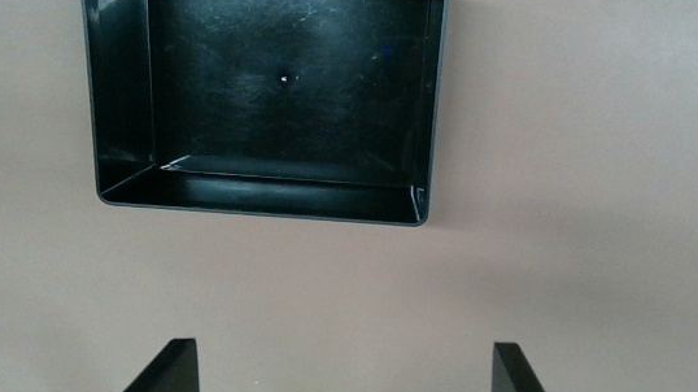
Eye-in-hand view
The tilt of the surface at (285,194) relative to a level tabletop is 87°.
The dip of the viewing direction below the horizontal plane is 73°.
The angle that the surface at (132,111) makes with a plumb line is 5°.
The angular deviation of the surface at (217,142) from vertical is 89°.
